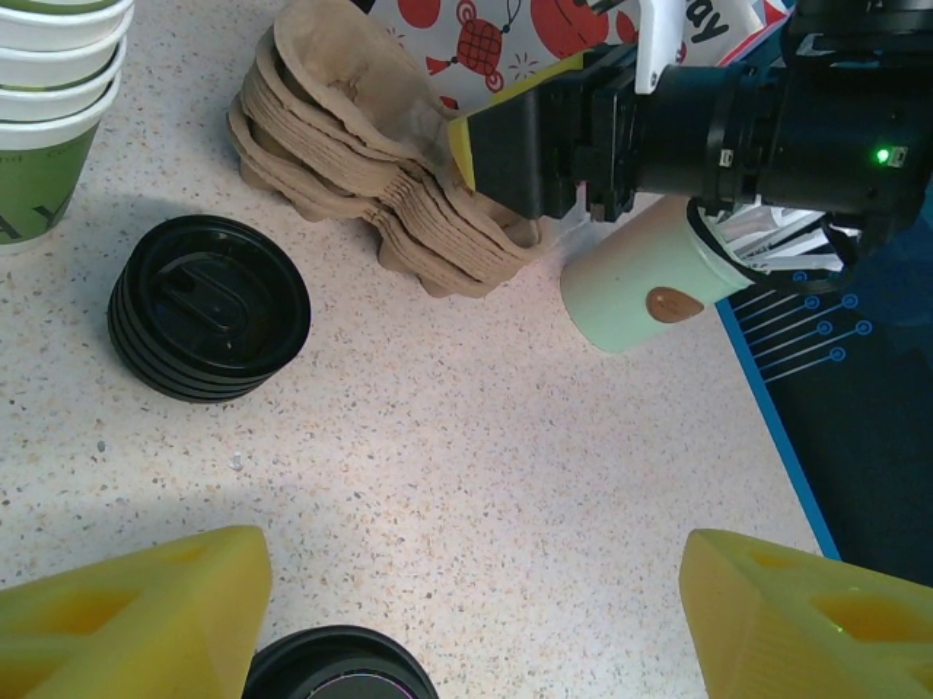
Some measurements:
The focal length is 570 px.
If the image were flipped left-to-right, on which side of the cup would the black lid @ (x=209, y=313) be, left or right? Answer: Right
Pushed sideways the long way to the frame's border, which border does the black lid hit, right or left? Answer: Right
If the cup slid a bit leftward in the camera's view, would the room between it and the gripper become smaller or larger? Answer: Smaller
